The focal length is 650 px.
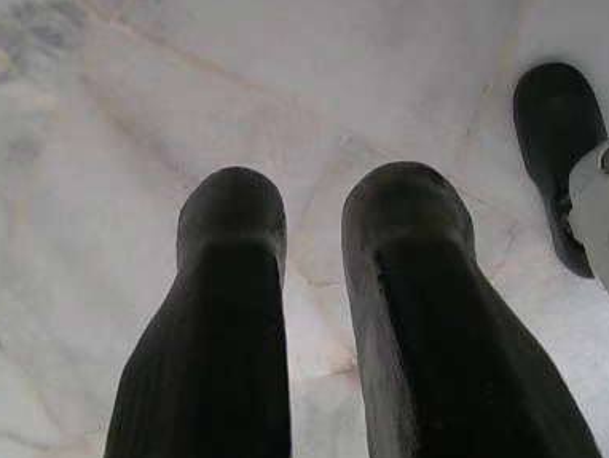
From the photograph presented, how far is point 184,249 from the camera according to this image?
87 mm

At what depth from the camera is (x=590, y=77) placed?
565 mm

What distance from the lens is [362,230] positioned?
88 mm

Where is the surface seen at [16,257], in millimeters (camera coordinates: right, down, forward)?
(-328, 33, 729)

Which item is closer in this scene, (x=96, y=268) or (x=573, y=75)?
(x=573, y=75)

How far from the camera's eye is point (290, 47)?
604mm

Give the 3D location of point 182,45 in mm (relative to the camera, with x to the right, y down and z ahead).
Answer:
(-120, -180, 622)

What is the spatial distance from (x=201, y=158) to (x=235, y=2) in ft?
0.513

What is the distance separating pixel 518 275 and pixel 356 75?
9.35 inches

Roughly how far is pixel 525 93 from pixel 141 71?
0.363 m

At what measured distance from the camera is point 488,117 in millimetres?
588

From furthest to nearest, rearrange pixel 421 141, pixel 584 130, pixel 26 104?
pixel 26 104
pixel 421 141
pixel 584 130

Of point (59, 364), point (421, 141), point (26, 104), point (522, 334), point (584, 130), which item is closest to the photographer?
point (522, 334)

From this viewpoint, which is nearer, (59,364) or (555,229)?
(555,229)

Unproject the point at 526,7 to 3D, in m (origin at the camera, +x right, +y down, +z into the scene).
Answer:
(0.192, -0.192, 0.559)

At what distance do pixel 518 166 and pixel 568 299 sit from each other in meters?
0.130

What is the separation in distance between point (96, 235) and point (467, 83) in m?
0.411

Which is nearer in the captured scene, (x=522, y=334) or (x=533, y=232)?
(x=522, y=334)

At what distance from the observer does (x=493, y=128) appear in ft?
1.934

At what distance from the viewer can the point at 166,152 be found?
0.654 m

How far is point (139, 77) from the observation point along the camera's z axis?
639 mm

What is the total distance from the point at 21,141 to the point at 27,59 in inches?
3.49

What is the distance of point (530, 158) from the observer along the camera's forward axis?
563mm
